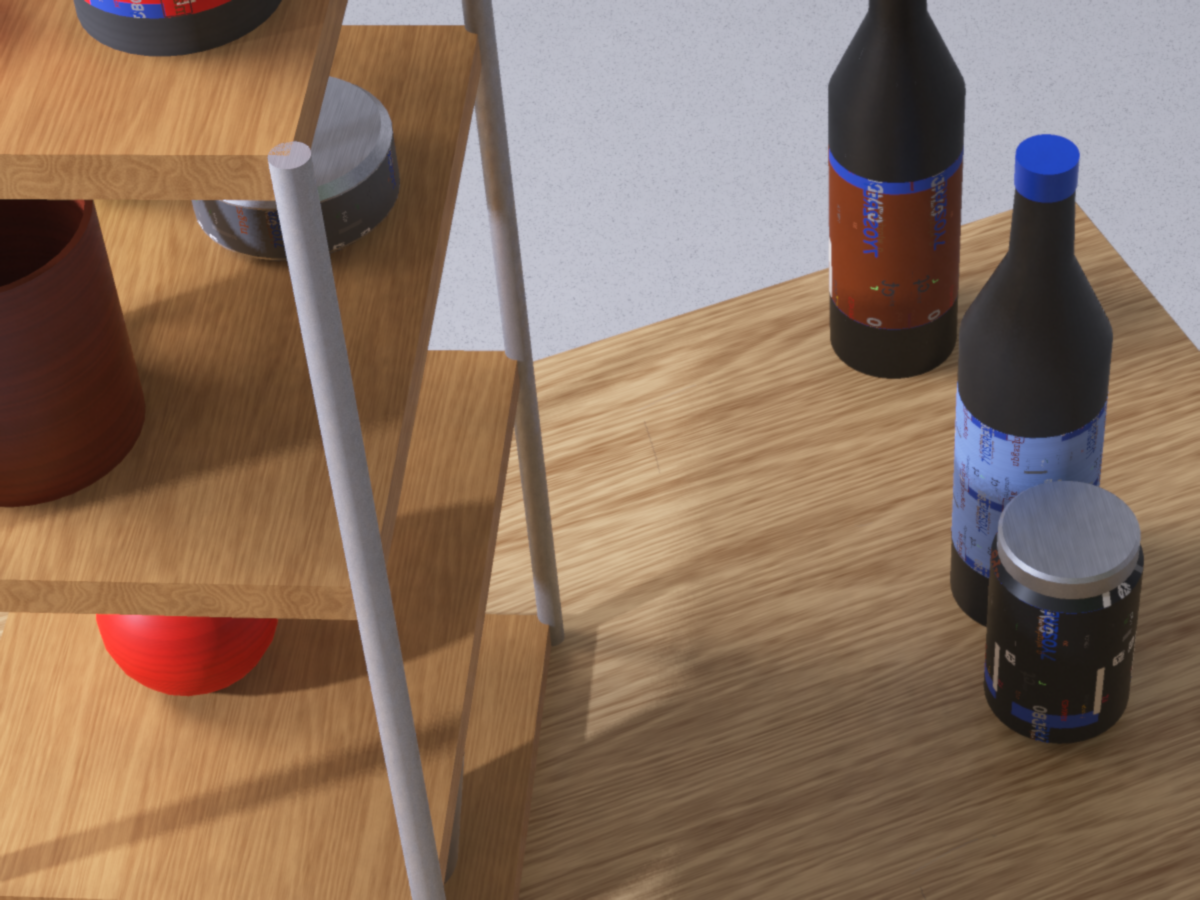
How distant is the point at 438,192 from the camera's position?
1.12 metres

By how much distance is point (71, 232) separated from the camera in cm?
101.2

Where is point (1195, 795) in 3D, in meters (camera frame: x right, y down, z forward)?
(0.302, 0.175, 1.386)

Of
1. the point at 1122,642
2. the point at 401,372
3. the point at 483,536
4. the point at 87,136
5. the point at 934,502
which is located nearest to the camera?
the point at 87,136

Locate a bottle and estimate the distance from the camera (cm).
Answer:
(1027,368), 133.4 cm

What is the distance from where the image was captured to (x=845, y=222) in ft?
5.07

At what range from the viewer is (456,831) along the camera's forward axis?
133.7cm

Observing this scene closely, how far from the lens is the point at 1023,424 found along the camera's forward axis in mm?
1356

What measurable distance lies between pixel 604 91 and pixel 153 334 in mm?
1915

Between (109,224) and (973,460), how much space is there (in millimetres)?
490

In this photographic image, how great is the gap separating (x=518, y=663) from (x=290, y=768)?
12.00 inches

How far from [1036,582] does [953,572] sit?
0.486 ft

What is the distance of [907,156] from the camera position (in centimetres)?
149.4

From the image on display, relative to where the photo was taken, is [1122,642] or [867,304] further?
[867,304]

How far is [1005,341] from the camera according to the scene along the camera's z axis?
52.52 inches

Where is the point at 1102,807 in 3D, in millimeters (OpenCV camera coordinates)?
(255, 181, 1385)

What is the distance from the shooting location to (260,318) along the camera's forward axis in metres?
1.07

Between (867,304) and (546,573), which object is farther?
(867,304)
